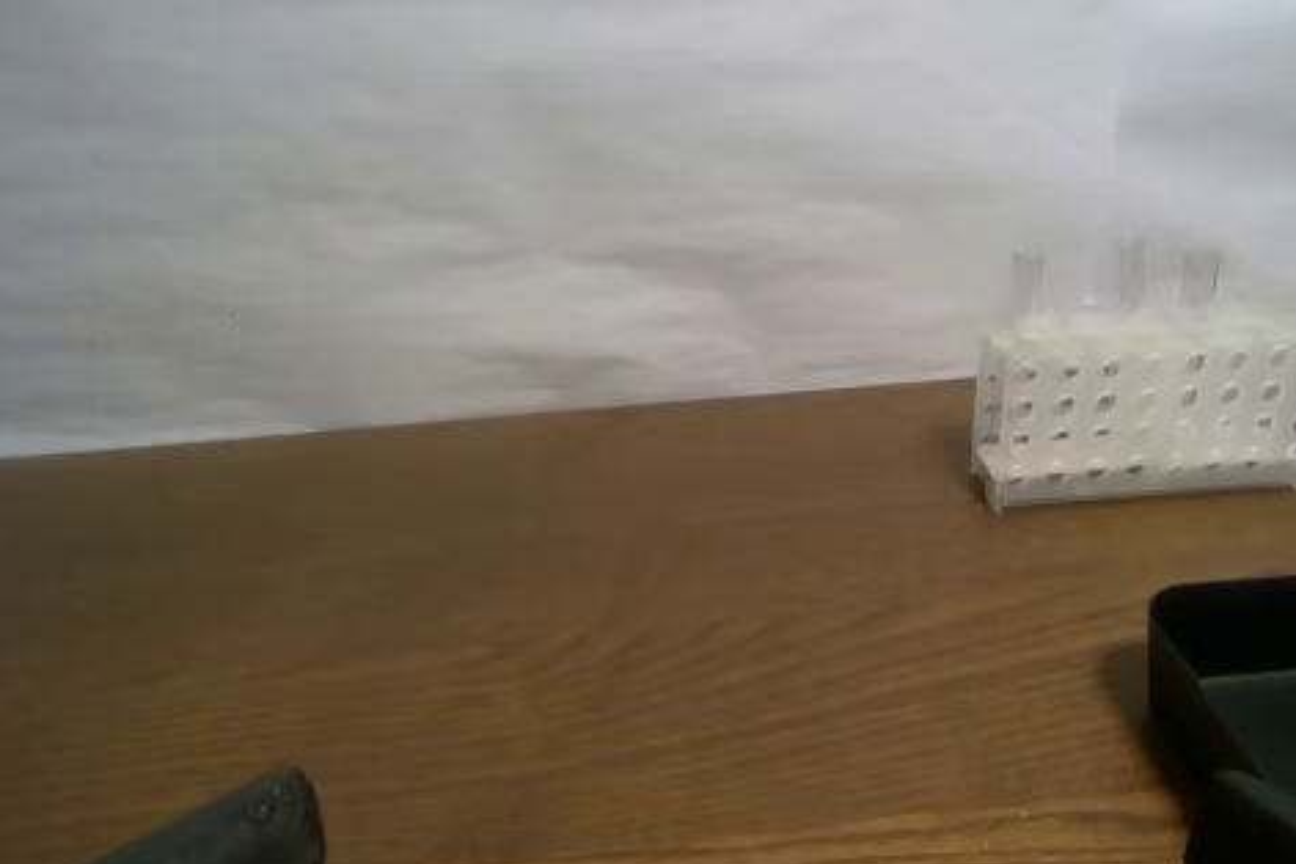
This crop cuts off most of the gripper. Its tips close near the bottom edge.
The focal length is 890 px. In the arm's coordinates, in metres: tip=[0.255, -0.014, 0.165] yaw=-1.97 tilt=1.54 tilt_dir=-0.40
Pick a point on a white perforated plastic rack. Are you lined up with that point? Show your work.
White perforated plastic rack: at (1143, 400)
Going straight down, the gripper lands: below the image
Offset right in the image ≈ 0.171 m
Offset up in the image ≈ 0.361 m
Image right, in the arm's axes = (cos(yaw), sin(yaw)) = (cos(-1.97), sin(-1.97)) = (-0.389, -0.921)
Image up, in the arm's axes = (-sin(yaw), cos(yaw)) = (0.921, -0.389)
Move = offset right · image right + offset up · image up = 0.171 · (-0.389, -0.921) + 0.361 · (0.921, -0.389) = (0.266, -0.298) m
Goal = tip + move = (0.255, -0.014) + (0.266, -0.298) = (0.521, -0.312) m
Length of the move = √(0.266² + (-0.298)²) = 0.399 m
Lined up (within 0.02 m)? 0.399 ≥ 0.02, so no
